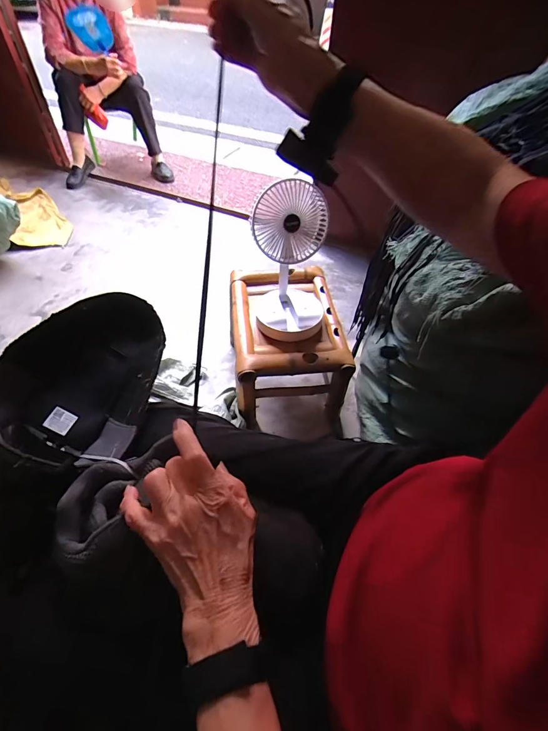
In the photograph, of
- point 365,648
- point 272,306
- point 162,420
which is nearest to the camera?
point 365,648

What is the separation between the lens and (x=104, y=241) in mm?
1518

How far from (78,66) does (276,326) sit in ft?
5.799

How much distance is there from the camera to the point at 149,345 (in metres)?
0.472

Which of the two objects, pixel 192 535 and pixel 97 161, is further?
pixel 97 161

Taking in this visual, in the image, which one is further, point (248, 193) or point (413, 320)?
point (248, 193)

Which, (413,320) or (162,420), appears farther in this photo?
(413,320)

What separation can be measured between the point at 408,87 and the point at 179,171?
1.549 m

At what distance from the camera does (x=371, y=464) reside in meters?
0.420

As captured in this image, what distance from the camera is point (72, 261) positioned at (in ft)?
4.721

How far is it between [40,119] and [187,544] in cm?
252.0

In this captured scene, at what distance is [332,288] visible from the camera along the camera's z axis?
1.422 meters

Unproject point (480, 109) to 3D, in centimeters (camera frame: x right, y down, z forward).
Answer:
(40.1, -49.7, 68.0)

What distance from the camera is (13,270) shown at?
4.630ft

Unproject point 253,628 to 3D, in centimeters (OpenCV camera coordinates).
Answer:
(-1.6, 19.8, 26.3)

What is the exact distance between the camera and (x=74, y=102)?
1.737 m

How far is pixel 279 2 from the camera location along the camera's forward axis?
32.0 centimetres

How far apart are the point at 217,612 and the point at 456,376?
0.601 m

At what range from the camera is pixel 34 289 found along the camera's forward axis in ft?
4.419

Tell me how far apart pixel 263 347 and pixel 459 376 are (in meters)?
0.419

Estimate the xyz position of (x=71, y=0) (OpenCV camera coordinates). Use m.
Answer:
(-0.890, -1.598, 1.533)

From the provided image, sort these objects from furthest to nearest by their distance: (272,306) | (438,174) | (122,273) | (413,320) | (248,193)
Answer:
(248,193)
(122,273)
(272,306)
(413,320)
(438,174)

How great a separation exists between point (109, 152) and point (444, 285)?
2.584 meters
